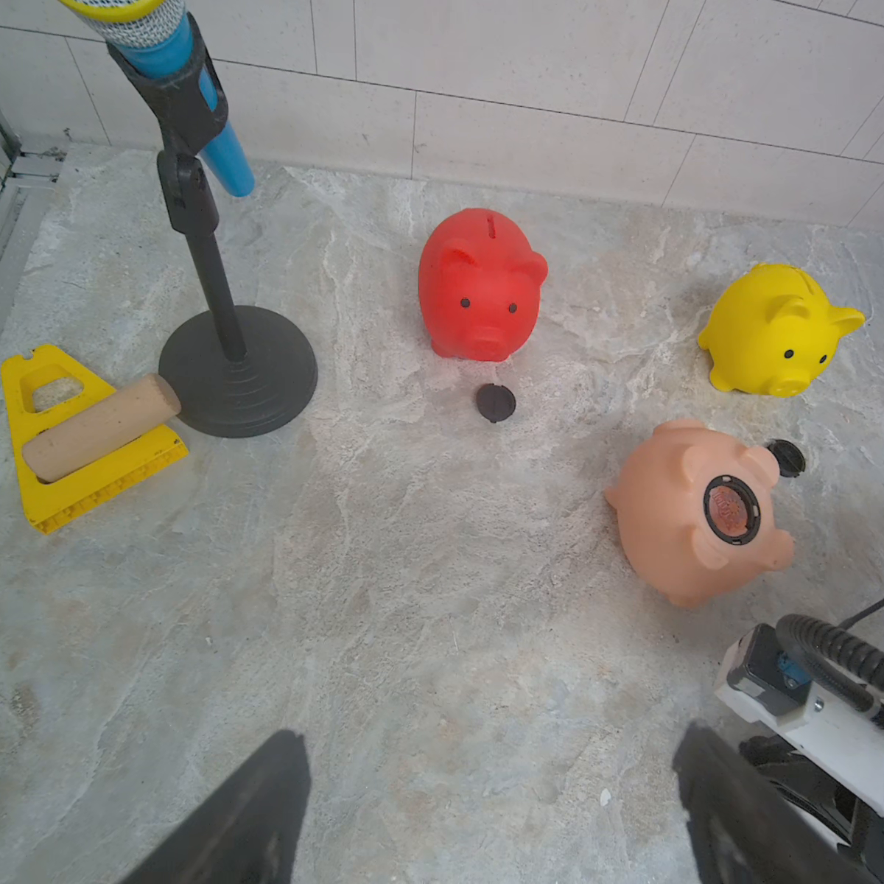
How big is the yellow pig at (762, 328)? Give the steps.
Real size: about 10.9 cm
Edges: (723, 294), (818, 375)
Apparent size = sqrt((818 - 723)^2 + (375 - 294)^2) = 125 px
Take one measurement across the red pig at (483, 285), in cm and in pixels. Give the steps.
Real size: about 9.5 cm
Edges: (419, 276), (539, 293)
Apparent size = sqrt((539 - 419)^2 + (293 - 276)^2) = 121 px
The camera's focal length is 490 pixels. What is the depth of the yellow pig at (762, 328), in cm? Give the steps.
Depth = focal length * real size / apparent size = 490 * 10.9 / 125 = 42.7 cm
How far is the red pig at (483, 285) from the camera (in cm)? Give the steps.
Depth = focal length * real size / apparent size = 490 * 9.5 / 121 = 38.5 cm
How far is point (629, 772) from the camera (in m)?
0.316
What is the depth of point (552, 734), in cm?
31.7
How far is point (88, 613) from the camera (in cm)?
29.5
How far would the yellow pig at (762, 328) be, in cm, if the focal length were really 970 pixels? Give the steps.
Depth = focal length * real size / apparent size = 970 * 10.9 / 125 = 84.6 cm
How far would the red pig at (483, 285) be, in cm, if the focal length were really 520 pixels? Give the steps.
Depth = focal length * real size / apparent size = 520 * 9.5 / 121 = 40.8 cm
